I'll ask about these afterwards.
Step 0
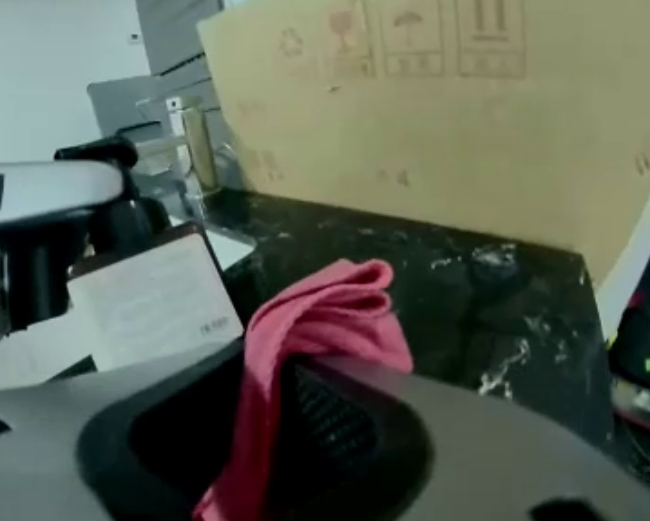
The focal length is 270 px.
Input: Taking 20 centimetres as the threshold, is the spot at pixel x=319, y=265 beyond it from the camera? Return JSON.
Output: {"value": true}
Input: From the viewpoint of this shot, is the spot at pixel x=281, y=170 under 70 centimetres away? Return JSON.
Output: {"value": true}
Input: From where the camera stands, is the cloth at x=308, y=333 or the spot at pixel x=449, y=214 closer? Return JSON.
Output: {"value": "cloth at x=308, y=333"}
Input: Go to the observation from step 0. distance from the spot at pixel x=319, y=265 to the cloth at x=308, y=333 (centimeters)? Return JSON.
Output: {"value_cm": 14.0}
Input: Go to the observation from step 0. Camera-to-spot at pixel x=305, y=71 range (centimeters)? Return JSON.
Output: {"value_cm": 24.1}
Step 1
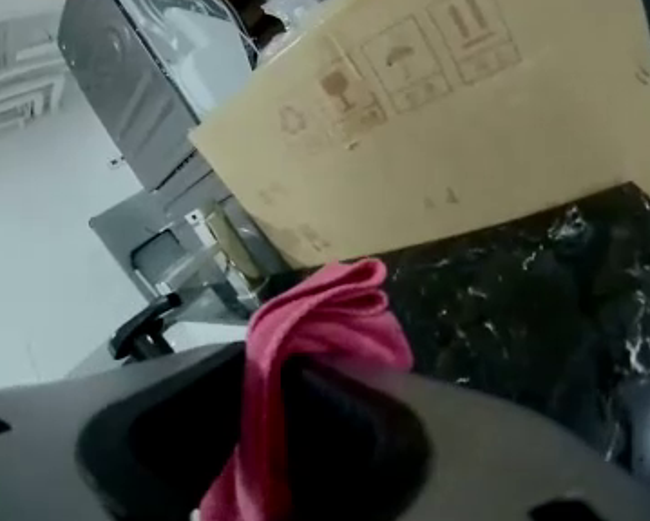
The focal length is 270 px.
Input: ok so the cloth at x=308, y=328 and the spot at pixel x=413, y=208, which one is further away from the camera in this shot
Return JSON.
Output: {"value": "spot at pixel x=413, y=208"}
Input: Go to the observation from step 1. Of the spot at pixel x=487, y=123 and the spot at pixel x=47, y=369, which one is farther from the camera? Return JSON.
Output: {"value": "spot at pixel x=47, y=369"}
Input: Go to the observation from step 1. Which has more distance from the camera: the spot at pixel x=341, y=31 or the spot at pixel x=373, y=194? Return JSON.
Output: {"value": "spot at pixel x=373, y=194"}
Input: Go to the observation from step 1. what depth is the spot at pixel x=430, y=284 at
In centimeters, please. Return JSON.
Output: {"value_cm": 26.6}
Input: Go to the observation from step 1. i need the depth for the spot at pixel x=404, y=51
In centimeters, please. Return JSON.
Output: {"value_cm": 18.2}
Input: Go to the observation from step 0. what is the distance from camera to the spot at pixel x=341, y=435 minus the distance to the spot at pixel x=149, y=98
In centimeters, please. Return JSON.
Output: {"value_cm": -161.8}
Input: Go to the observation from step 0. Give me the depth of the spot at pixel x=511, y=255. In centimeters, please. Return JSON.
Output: {"value_cm": 23.1}
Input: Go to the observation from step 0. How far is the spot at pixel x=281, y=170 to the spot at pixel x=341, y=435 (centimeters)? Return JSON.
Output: {"value_cm": 33.5}
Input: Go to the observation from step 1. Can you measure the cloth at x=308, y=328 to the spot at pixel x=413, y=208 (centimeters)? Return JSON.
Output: {"value_cm": 23.1}
